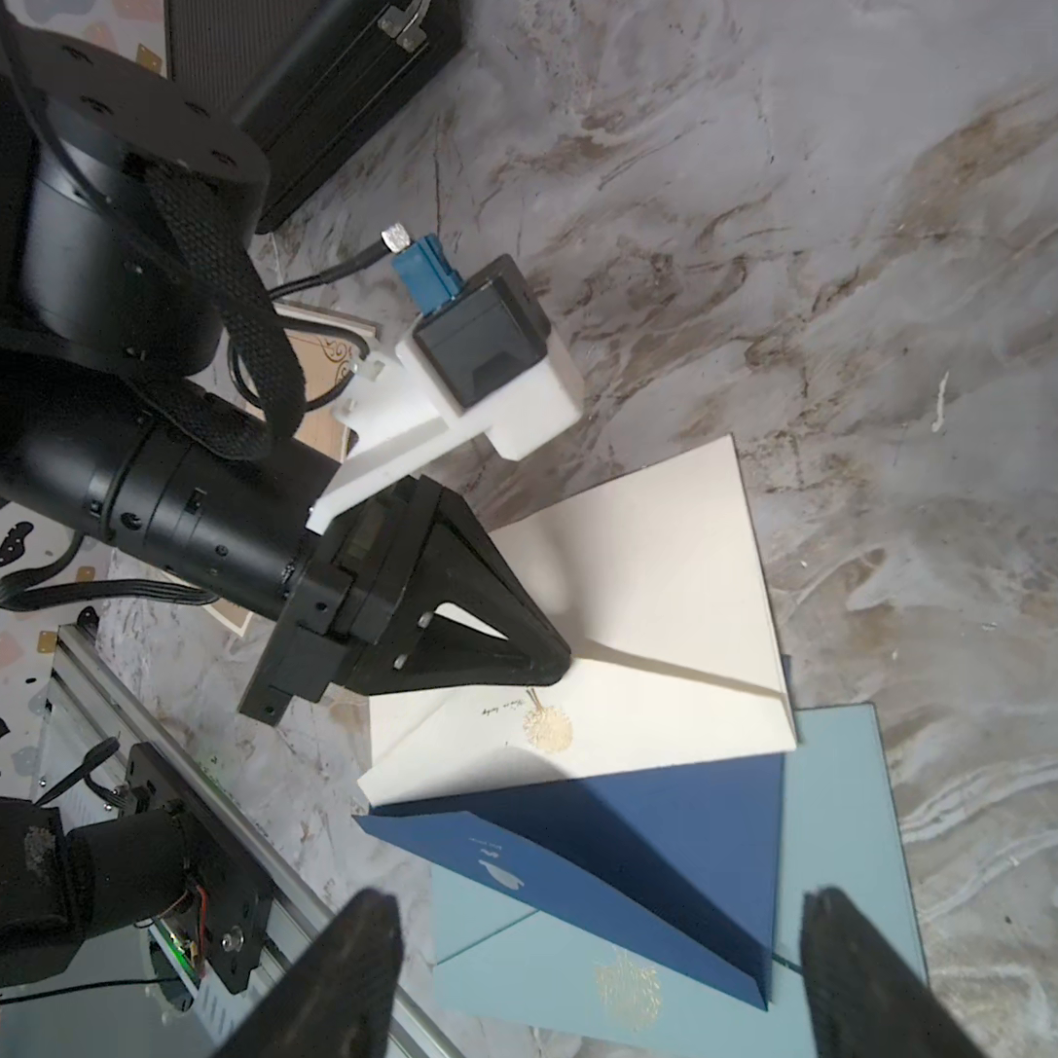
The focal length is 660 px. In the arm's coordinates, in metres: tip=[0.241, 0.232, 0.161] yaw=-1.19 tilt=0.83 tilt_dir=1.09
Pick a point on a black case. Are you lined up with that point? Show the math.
Black case: at (308, 52)
Where the gripper would land if it went straight down: (867, 771)
Gap right in the picture ≈ -0.244 m
Gap up in the picture ≈ 0.319 m
Picture right, in the arm's axes = (cos(yaw), sin(yaw)) = (cos(-1.19), sin(-1.19)) = (0.372, -0.928)
Picture up, in the arm's axes = (-sin(yaw), cos(yaw)) = (0.928, 0.372)
Move = gap right × picture right + gap up × picture up = -0.244 × (0.372, -0.928) + 0.319 × (0.928, 0.372) = (0.205, 0.345) m
Target = tip + move = (0.241, 0.232) + (0.205, 0.345) = (0.446, 0.577) m
Length of the move = √(0.205² + 0.345²) = 0.401 m
Lined up (within 0.02 m)? 0.401 ≥ 0.02, so no
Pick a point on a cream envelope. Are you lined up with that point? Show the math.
Cream envelope: at (632, 563)
Where the gripper would land if it went straight down: (867, 771)
Gap right in the picture ≈ -0.089 m
Gap up in the picture ≈ 0.069 m
Picture right, in the arm's axes = (cos(yaw), sin(yaw)) = (cos(-1.19), sin(-1.19)) = (0.372, -0.928)
Picture up, in the arm's axes = (-sin(yaw), cos(yaw)) = (0.928, 0.372)
Move = gap right × picture right + gap up × picture up = -0.089 × (0.372, -0.928) + 0.069 × (0.928, 0.372) = (0.031, 0.108) m
Target = tip + move = (0.241, 0.232) + (0.031, 0.108) = (0.272, 0.340) m
Length of the move = √(0.031² + 0.108²) = 0.112 m
Lined up (within 0.02 m)? 0.112 ≥ 0.02, so no
